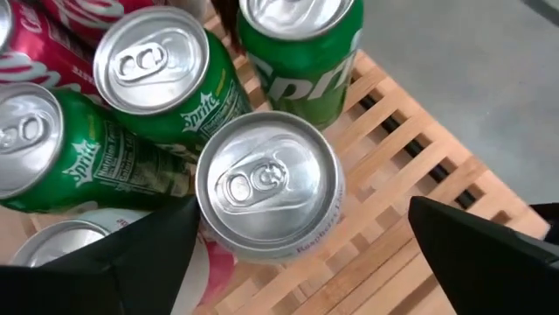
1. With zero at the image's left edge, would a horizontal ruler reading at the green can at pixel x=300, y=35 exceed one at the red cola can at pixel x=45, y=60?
yes
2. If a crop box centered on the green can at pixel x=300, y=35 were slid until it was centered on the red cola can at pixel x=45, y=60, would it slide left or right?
left
